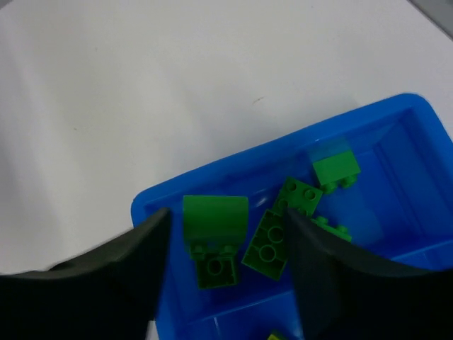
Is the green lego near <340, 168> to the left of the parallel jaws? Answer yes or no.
no
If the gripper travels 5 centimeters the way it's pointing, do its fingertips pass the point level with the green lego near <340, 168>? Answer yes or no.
no
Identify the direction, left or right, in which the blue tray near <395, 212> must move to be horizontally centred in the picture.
left
